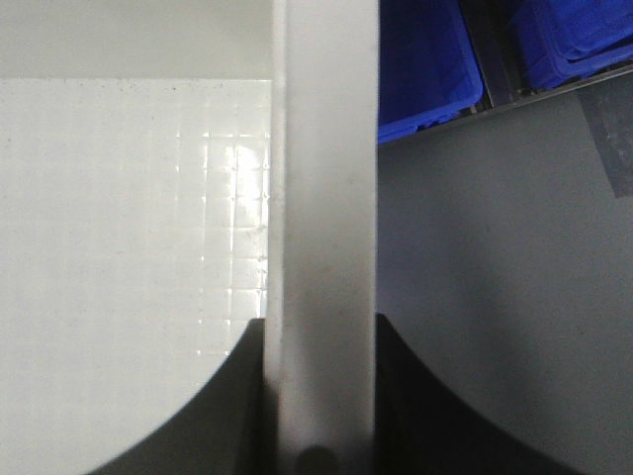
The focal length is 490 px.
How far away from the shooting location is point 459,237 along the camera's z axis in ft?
3.494

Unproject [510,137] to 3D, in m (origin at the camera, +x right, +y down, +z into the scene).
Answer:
(0.399, -0.172, 1.034)

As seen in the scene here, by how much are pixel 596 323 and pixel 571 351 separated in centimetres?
7.4

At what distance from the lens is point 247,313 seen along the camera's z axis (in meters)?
0.295

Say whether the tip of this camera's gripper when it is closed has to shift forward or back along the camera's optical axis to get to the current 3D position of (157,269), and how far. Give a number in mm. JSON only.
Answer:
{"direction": "forward", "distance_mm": 164}

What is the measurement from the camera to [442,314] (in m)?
1.066

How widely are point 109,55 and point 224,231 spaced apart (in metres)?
0.125

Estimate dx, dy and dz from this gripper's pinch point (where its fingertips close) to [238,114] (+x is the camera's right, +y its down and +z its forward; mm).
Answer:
(-47, -93, 173)

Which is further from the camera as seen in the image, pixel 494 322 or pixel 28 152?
pixel 494 322

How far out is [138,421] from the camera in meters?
0.317

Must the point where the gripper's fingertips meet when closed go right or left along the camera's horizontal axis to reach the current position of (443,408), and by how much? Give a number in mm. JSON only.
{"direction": "right", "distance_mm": 20}

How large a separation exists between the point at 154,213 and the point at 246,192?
0.178 ft

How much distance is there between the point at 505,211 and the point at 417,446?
1.011 meters

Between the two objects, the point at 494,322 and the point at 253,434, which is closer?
the point at 253,434

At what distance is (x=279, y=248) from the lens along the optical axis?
8.3cm

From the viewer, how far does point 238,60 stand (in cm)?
28.6

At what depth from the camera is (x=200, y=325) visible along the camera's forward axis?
0.319 m

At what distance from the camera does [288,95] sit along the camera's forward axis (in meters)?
0.080

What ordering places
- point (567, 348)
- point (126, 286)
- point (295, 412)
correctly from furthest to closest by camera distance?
point (567, 348) → point (126, 286) → point (295, 412)

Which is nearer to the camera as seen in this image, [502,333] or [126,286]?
[126,286]

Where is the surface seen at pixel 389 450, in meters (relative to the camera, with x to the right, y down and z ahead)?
(0.010, 0.033, 0.070)

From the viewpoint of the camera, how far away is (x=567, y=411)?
3.246 feet

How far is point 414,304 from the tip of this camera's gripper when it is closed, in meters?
0.996

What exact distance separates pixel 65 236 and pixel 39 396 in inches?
3.96

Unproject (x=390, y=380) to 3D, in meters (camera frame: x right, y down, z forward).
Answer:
(0.013, 0.028, 0.087)

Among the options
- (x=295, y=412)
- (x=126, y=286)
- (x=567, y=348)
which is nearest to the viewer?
(x=295, y=412)

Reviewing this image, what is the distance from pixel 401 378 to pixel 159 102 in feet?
0.851
